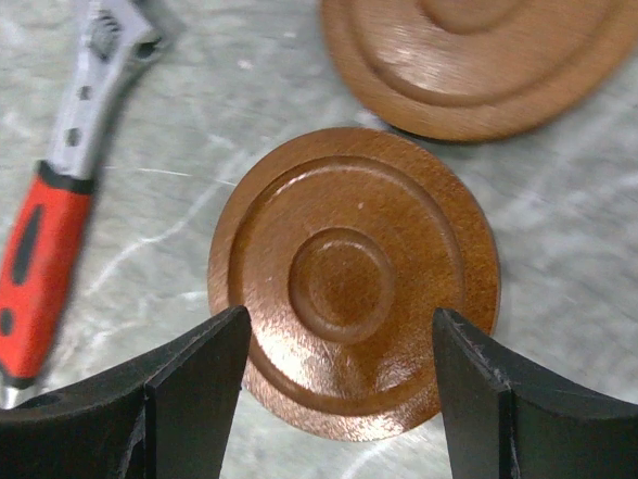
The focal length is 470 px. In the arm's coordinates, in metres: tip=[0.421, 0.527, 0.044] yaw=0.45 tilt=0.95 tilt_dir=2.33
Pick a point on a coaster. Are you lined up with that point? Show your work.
Coaster: at (352, 247)
Going straight down, the gripper lands at: (359, 313)
Error right in the picture ≈ -0.003 m
Error up in the picture ≈ 0.023 m
Picture right, in the arm's axes = (cos(yaw), sin(yaw)) = (cos(0.45), sin(0.45)) = (0.900, 0.435)
Picture up, in the arm's axes = (-sin(yaw), cos(yaw)) = (-0.435, 0.900)
Move = error right * picture right + error up * picture up = -0.003 * (0.900, 0.435) + 0.023 * (-0.435, 0.900) = (-0.013, 0.019) m
Goal = tip + move = (0.421, 0.527) + (-0.013, 0.019) = (0.408, 0.546) m
Distance to move = sqrt((-0.013)^2 + 0.019^2) = 0.023 m
Lined up (within 0.02 m)? 0.023 >= 0.02, so no
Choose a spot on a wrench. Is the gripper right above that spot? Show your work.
Wrench: at (118, 40)
Going straight down, the gripper lands at: (359, 313)
Error right in the picture ≈ -0.109 m
Error up in the picture ≈ 0.112 m
Picture right, in the arm's axes = (cos(yaw), sin(yaw)) = (cos(0.45), sin(0.45)) = (0.900, 0.435)
Picture up, in the arm's axes = (-sin(yaw), cos(yaw)) = (-0.435, 0.900)
Move = error right * picture right + error up * picture up = -0.109 * (0.900, 0.435) + 0.112 * (-0.435, 0.900) = (-0.147, 0.053) m
Goal = tip + move = (0.421, 0.527) + (-0.147, 0.053) = (0.274, 0.580) m
Distance to move = sqrt((-0.147)^2 + 0.053^2) = 0.156 m
Lined up (within 0.02 m)? 0.156 >= 0.02, so no
